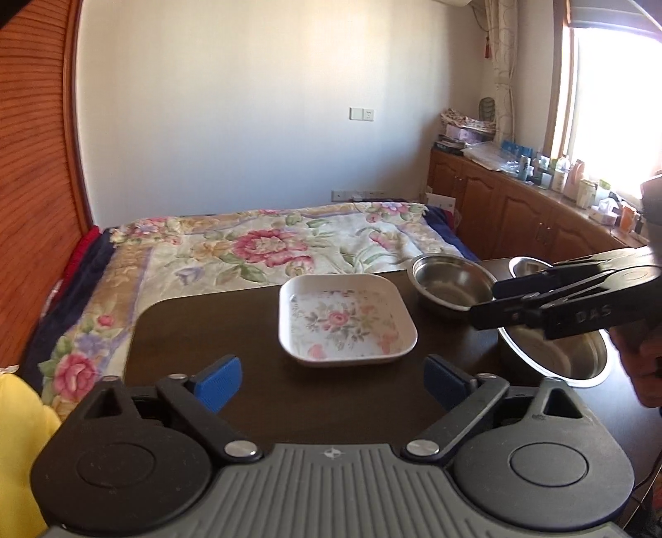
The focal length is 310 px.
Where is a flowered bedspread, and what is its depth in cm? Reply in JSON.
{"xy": [173, 256], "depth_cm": 90.8}
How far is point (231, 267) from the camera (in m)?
0.899
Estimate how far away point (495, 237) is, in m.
1.572
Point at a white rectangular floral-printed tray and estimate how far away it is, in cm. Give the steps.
Position in the image: (334, 320)
Edge pixels: (279, 321), (411, 319)
Size in the image = √((411 - 279)² + (321 - 319)²) = 132 px
Physical size ≈ 14.5 cm
Distance from the camera = focal length · physical size / size in the image = 310 · 14.5 / 132 = 34.1 cm
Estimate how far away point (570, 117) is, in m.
1.217
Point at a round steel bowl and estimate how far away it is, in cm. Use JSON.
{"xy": [449, 284], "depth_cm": 40.8}
